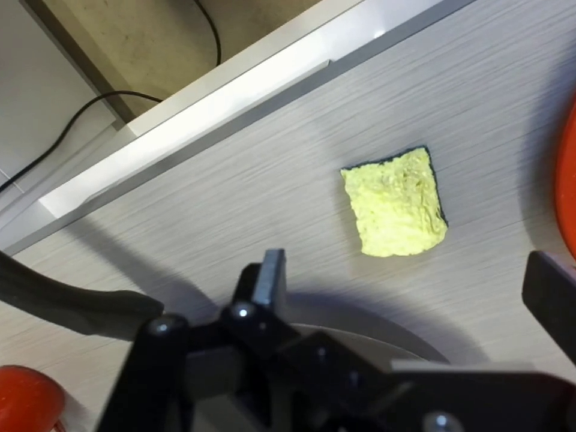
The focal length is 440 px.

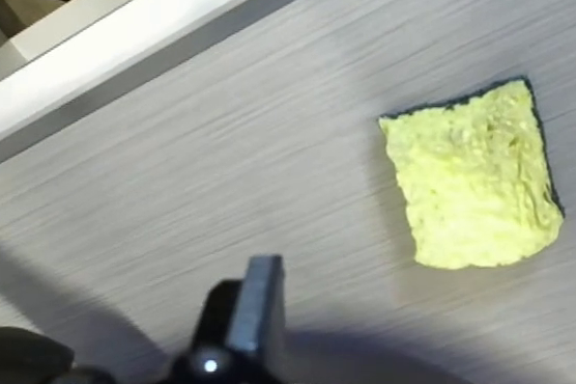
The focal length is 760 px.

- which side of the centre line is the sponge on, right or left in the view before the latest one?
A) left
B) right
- B
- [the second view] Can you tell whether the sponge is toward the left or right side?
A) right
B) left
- A
